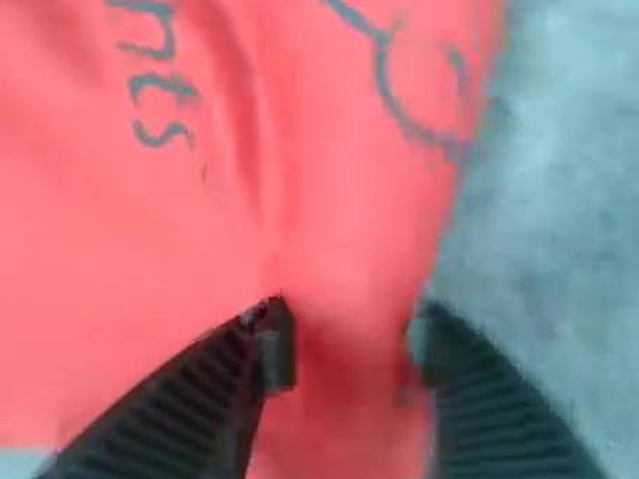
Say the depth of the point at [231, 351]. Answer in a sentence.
In this image, the depth of the point at [231, 351] is roughly 4in.

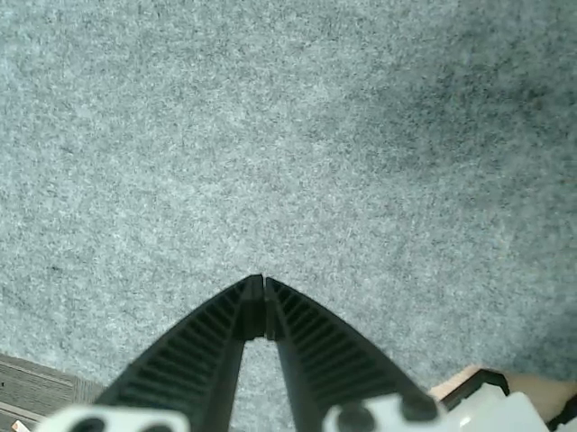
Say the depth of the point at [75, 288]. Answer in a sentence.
In this image, the depth of the point at [75, 288] is roughly 11in.

